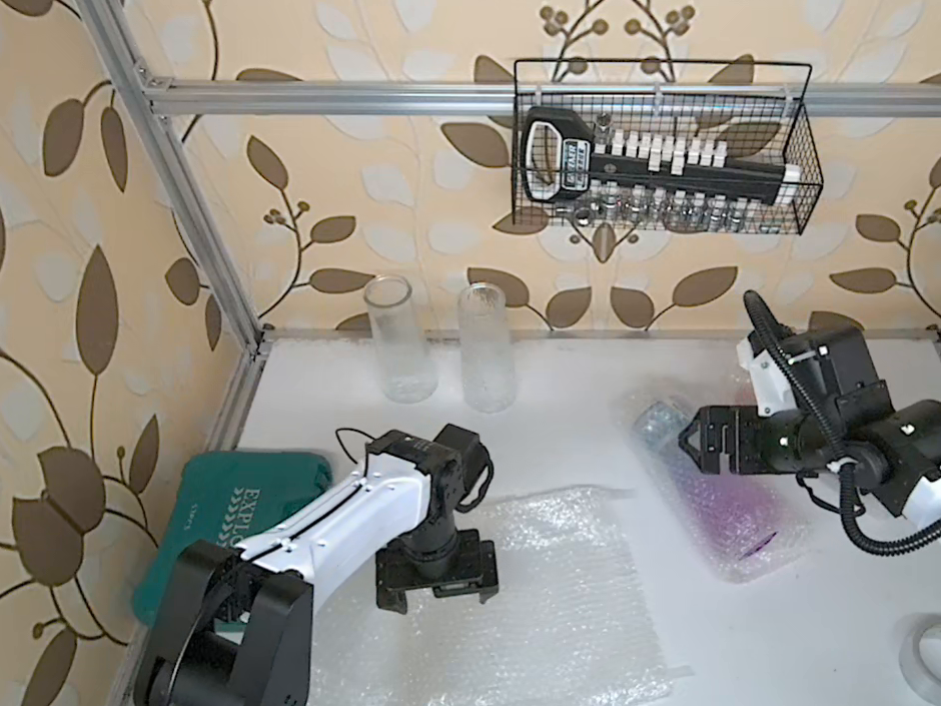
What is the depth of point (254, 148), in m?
1.013
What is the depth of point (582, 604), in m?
0.926
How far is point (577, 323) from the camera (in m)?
1.256
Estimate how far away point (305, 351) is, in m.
1.222
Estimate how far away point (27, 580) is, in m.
0.763
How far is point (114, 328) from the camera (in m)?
0.921
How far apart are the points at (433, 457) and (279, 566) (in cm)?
19.6
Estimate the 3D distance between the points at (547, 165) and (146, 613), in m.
0.717
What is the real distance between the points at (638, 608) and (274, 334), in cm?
77.3
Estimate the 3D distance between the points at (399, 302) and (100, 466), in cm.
41.2
